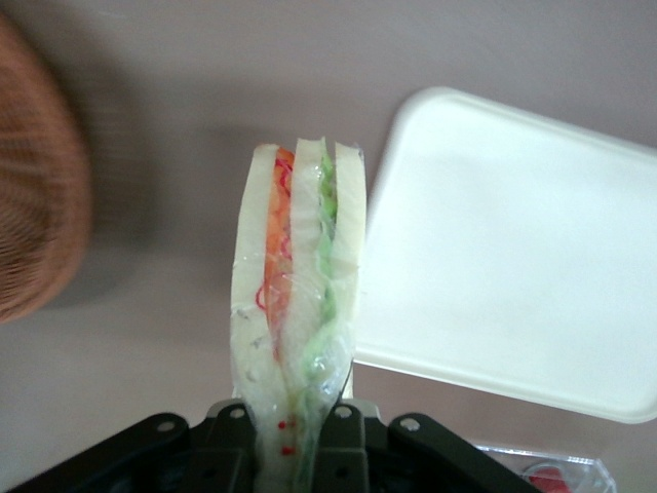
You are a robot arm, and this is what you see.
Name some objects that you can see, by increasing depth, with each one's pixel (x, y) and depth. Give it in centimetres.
- brown wicker basket: [45, 198], 31.1 cm
- white plastic tray: [510, 252], 36.2 cm
- clear plastic container: [549, 473], 48.4 cm

